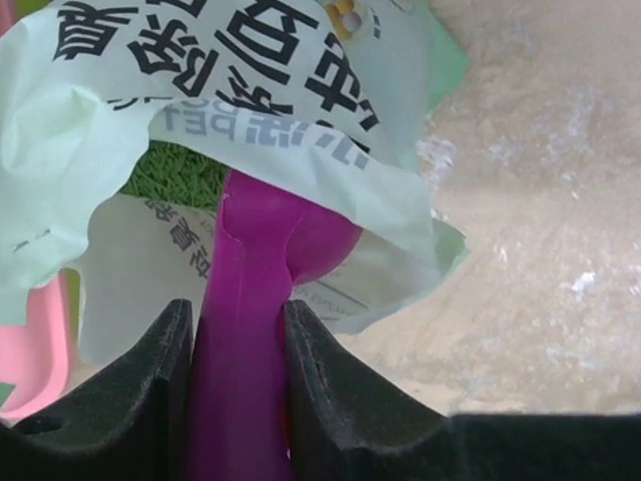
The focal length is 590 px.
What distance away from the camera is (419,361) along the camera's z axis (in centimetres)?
42.8

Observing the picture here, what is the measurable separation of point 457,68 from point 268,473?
0.292 m

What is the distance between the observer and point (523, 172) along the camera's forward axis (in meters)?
0.371

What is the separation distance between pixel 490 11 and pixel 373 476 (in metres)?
0.340

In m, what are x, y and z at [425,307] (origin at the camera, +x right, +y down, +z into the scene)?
(0.069, 0.045, 0.413)

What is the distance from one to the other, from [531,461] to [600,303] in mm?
397

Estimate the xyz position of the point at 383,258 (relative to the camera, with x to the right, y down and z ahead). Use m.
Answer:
(0.019, 0.006, 0.189)

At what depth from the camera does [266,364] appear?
4.62 inches

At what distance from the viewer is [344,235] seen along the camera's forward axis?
170 millimetres

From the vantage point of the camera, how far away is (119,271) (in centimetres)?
18.8

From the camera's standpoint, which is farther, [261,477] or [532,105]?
[532,105]

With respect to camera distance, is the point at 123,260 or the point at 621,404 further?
the point at 621,404

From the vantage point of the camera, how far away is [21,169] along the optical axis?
0.153m

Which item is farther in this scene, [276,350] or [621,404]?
[621,404]

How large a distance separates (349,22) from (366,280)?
0.091m

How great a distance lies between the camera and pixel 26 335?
1.125ft

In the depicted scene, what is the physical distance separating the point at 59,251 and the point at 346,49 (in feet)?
0.383

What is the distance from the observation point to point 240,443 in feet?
0.334

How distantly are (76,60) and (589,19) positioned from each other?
0.288 metres

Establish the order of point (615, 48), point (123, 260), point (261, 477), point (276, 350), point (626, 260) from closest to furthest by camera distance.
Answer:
point (261, 477) < point (276, 350) < point (123, 260) < point (615, 48) < point (626, 260)

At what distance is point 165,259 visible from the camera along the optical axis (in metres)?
0.201

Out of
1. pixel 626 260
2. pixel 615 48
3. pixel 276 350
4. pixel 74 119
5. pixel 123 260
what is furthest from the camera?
pixel 626 260

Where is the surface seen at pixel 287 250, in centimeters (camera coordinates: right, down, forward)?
(-0.9, 0.2, 15.3)
